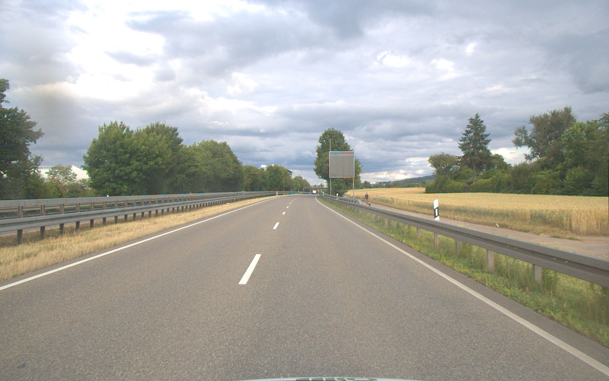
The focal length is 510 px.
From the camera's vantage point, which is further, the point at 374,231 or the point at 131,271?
the point at 374,231

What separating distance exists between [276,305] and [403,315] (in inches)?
67.2

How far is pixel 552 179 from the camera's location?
73625 mm

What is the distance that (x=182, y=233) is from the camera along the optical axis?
55.9 ft

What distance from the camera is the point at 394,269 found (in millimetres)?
9887

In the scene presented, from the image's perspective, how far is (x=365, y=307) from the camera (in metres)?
6.64

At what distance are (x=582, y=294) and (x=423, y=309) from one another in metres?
3.17

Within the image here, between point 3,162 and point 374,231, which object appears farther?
point 3,162

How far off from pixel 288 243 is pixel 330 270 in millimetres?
4776

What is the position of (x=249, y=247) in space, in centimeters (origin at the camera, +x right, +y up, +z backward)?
(-155, -148, -1323)

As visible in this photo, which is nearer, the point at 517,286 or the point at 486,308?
the point at 486,308

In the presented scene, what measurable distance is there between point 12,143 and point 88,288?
31117 millimetres

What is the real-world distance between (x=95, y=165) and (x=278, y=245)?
5589 centimetres

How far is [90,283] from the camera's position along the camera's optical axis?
26.3 feet

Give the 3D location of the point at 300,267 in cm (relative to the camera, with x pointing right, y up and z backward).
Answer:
(-18, -149, -1004)

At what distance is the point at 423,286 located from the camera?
8.10 meters

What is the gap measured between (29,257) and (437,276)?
27.1 feet

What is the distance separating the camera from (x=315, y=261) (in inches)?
423

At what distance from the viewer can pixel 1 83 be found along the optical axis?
29.1m

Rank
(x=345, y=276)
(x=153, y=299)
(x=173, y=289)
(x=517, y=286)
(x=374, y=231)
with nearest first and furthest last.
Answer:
(x=153, y=299) → (x=173, y=289) → (x=517, y=286) → (x=345, y=276) → (x=374, y=231)

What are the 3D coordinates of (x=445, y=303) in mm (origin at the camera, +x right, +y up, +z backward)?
(1825, -1484, -6895)

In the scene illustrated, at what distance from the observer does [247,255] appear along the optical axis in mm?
11672

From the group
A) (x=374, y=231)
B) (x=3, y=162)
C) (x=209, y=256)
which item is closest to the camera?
(x=209, y=256)
